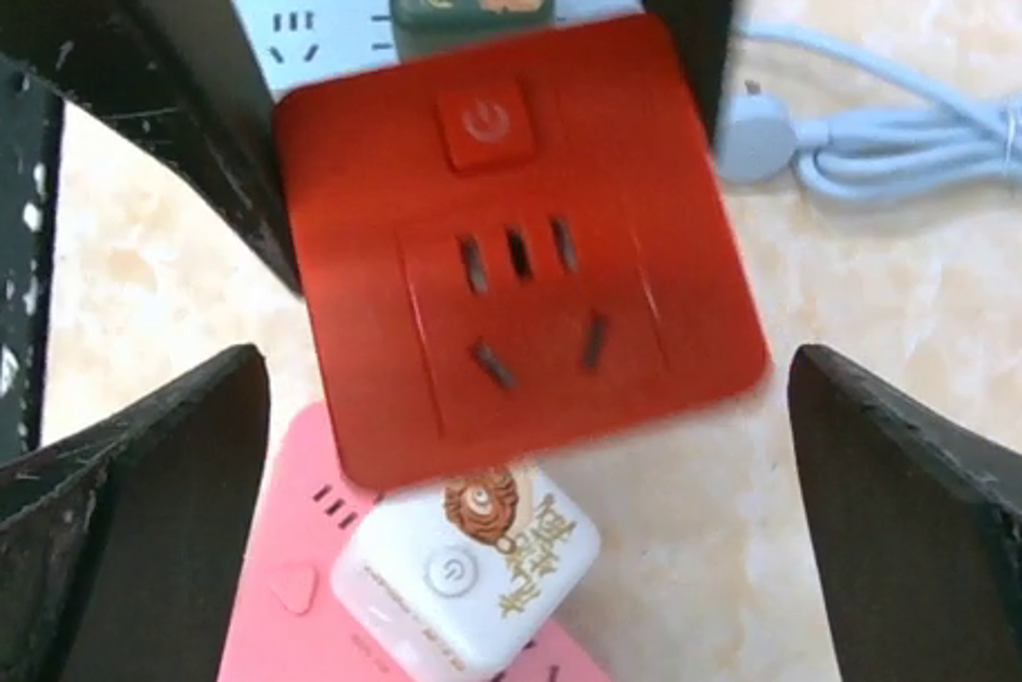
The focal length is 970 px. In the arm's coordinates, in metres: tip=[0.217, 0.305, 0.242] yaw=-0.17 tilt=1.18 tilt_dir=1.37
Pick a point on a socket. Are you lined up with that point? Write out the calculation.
Socket: at (515, 240)
Where the gripper would land, going straight down: (531, 368)
Gap right in the picture ~ -0.004 m
Gap up in the picture ~ 0.015 m
Picture right, in the arm's axes = (cos(yaw), sin(yaw)) = (cos(-0.17), sin(-0.17)) = (0.986, -0.169)
Picture up, in the arm's axes = (-sin(yaw), cos(yaw)) = (0.169, 0.986)
Move = gap right * picture right + gap up * picture up = -0.004 * (0.986, -0.169) + 0.015 * (0.169, 0.986) = (-0.001, 0.015) m
New position = tip + move = (0.217, 0.305) + (-0.001, 0.015) = (0.216, 0.320) m
Distance to move = sqrt((-0.001)**2 + 0.015**2) = 0.015 m
Lined up (within 0.02 m)? 0.015 < 0.02, so yes
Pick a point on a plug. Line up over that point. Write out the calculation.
Plug: at (754, 133)
Where the gripper would land, going straight down: (531, 368)
Gap right in the picture ~ 0.099 m
Gap up in the picture ~ 0.131 m
Picture right, in the arm's axes = (cos(yaw), sin(yaw)) = (cos(-0.17), sin(-0.17)) = (0.986, -0.169)
Picture up, in the arm's axes = (-sin(yaw), cos(yaw)) = (0.169, 0.986)
Move = gap right * picture right + gap up * picture up = 0.099 * (0.986, -0.169) + 0.131 * (0.169, 0.986) = (0.120, 0.112) m
New position = tip + move = (0.217, 0.305) + (0.120, 0.112) = (0.337, 0.417) m
Distance to move = sqrt(0.120**2 + 0.112**2) = 0.164 m
Lined up already (within 0.02 m)? 0.164 >= 0.02, so no
